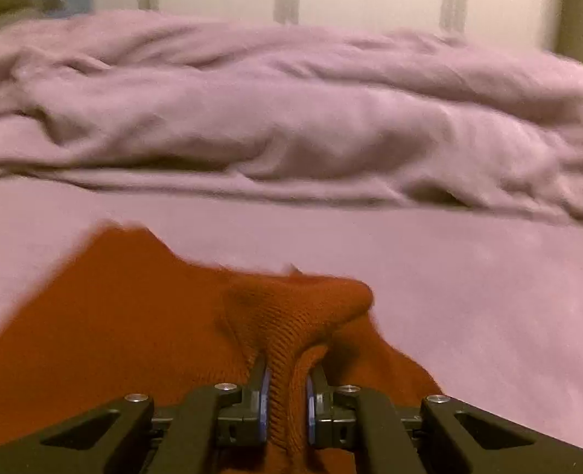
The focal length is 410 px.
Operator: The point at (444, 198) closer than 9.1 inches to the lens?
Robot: Nope
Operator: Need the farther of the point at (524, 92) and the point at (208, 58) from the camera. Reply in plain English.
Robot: That would be the point at (208, 58).
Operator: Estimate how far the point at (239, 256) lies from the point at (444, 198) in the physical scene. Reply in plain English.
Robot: Close to 9.5 inches.
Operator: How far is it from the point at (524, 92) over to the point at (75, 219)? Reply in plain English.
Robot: Roughly 22.7 inches.
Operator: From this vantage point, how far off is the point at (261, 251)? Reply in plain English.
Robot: 14.1 inches from the camera.
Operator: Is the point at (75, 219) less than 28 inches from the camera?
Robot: Yep
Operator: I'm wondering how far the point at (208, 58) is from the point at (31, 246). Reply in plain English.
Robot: Around 19.4 inches, point to point.
